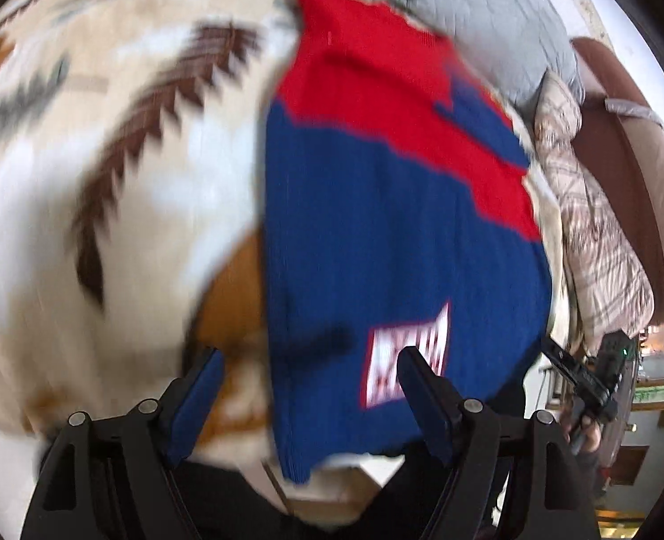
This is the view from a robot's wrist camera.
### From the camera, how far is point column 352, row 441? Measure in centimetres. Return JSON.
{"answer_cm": 15.2}

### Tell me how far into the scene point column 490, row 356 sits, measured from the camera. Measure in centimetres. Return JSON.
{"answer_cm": 22.5}

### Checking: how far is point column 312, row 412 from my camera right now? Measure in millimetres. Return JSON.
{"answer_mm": 137}

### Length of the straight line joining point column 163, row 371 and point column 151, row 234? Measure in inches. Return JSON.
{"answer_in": 2.6}

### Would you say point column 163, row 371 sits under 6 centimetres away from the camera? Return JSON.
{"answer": false}

